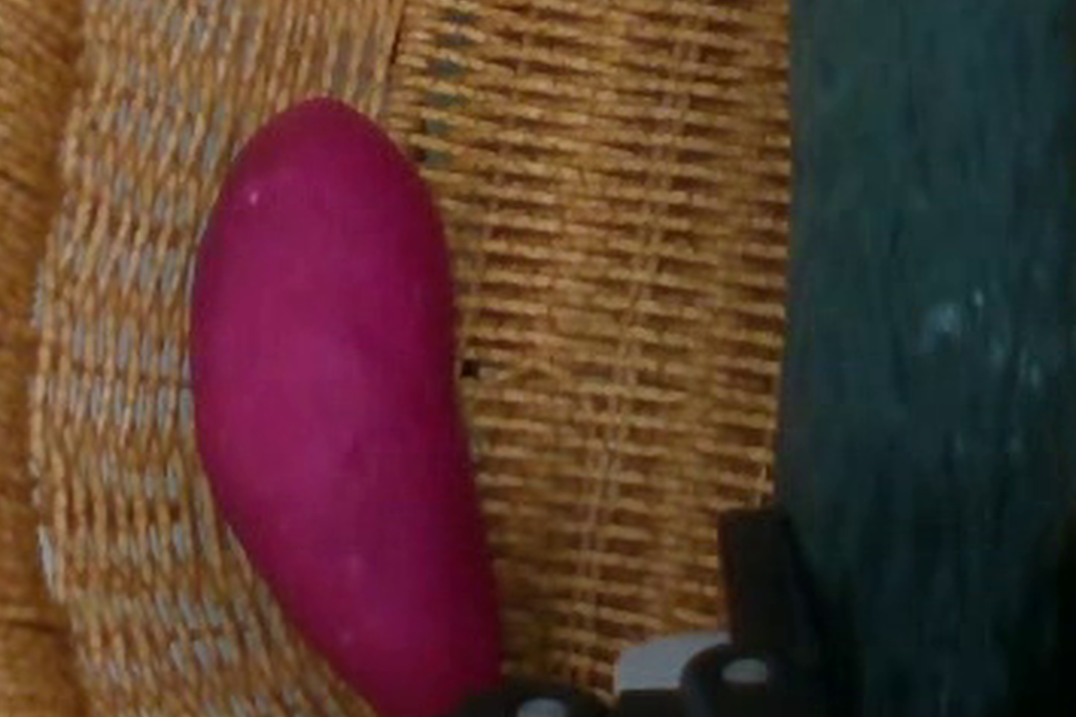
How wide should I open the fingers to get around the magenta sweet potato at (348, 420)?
About 4.5 cm, judging by the image.
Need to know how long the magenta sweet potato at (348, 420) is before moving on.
I'd put the magenta sweet potato at (348, 420) at 10.8 cm.
